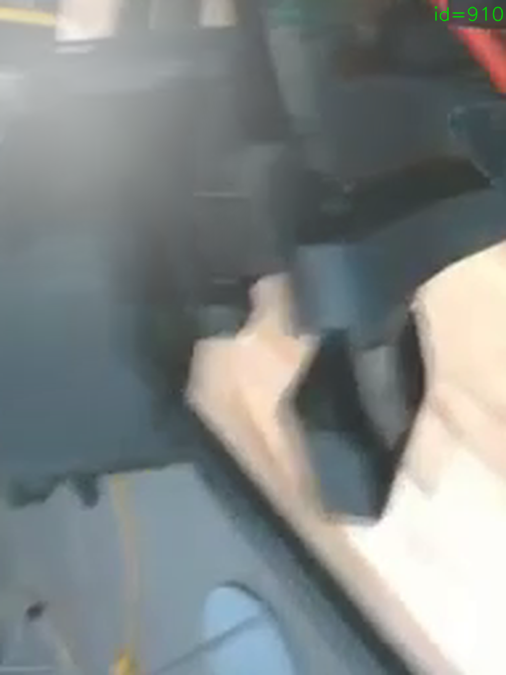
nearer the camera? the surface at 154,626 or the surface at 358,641 The surface at 358,641
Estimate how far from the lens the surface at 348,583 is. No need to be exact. 52 cm
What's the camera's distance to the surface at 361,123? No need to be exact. 15 cm
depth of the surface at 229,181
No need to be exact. 17 cm
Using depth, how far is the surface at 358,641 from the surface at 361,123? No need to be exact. 40 cm
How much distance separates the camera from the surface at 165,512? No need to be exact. 260 cm
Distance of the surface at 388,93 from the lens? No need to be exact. 15 cm
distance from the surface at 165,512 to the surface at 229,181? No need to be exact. 249 cm
